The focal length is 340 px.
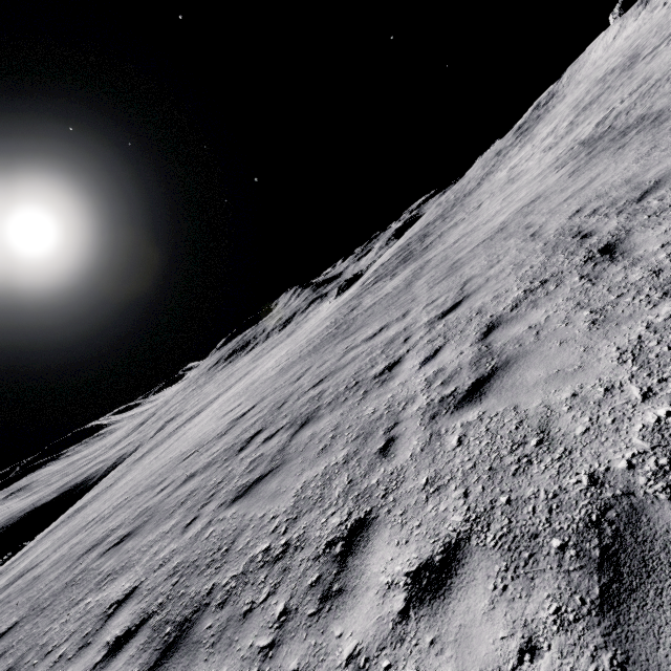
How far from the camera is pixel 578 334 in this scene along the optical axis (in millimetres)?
3900

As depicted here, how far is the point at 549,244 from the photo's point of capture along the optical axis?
7504 millimetres

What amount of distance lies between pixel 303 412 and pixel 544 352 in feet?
17.6

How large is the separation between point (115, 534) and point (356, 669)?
8471mm

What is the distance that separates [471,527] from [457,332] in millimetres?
4318

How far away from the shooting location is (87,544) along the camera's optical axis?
348 inches

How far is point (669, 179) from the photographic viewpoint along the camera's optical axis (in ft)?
20.4

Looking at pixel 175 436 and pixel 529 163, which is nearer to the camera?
pixel 529 163

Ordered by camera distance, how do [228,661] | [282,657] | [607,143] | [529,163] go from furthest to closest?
[529,163]
[607,143]
[228,661]
[282,657]

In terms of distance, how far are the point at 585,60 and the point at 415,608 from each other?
8327 cm

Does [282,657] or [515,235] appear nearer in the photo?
[282,657]

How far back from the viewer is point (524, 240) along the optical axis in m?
9.22

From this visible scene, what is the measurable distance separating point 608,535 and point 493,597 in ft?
2.56

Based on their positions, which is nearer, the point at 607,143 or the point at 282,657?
the point at 282,657

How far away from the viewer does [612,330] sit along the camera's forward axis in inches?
141

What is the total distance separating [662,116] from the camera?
11008mm

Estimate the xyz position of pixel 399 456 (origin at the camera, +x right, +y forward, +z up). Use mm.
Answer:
(776, 4039, -1458)

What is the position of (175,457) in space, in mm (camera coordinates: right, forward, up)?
(-6020, 12633, -4599)

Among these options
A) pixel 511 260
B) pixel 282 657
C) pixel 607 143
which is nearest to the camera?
pixel 282 657

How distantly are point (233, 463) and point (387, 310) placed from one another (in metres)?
8.05

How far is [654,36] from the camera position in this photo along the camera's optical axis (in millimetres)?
31609

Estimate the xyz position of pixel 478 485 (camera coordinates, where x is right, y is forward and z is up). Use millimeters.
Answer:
(1237, 2900, -1301)

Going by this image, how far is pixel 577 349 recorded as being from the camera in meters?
3.68
